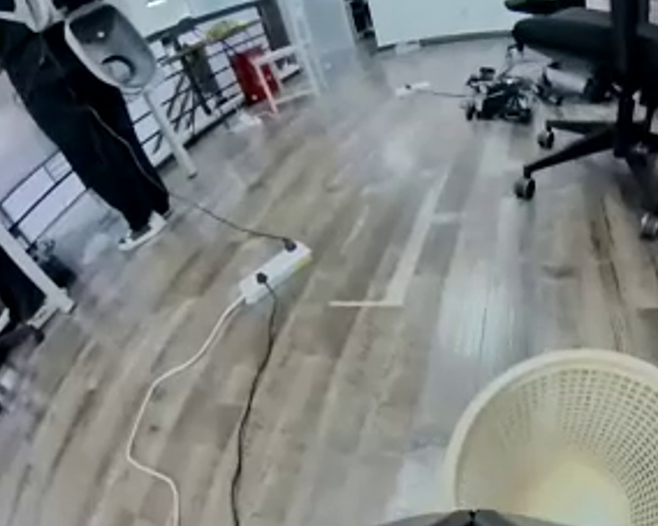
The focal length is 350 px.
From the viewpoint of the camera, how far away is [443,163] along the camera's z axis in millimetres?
1267

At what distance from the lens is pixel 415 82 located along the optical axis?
2367 millimetres

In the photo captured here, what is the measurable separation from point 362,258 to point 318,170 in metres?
0.745

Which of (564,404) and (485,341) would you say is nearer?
(564,404)

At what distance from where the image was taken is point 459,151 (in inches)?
51.14

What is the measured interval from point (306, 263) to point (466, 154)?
726 millimetres

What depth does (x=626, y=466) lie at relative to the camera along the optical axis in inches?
10.87

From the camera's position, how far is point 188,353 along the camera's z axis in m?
1.012

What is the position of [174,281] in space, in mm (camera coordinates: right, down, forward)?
(-576, 54, 1381)

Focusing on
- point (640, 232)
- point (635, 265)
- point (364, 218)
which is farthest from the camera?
point (364, 218)

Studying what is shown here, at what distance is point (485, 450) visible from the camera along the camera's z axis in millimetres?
306

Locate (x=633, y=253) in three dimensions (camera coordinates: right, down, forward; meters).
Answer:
(0.695, -0.058, 0.617)

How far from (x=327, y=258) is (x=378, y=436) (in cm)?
58.6

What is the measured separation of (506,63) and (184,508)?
115.98 inches

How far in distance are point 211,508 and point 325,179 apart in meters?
1.218

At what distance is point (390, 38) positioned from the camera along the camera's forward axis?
3735mm

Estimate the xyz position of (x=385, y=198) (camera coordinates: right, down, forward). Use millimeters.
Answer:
(183, -222, 1207)

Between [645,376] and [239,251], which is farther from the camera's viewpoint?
[239,251]

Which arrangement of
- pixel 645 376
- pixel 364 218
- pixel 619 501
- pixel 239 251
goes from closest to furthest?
pixel 645 376
pixel 619 501
pixel 364 218
pixel 239 251

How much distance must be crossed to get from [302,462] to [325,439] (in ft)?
0.202

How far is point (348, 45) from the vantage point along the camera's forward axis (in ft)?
16.164

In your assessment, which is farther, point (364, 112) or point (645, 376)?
point (364, 112)

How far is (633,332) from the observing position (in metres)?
0.482
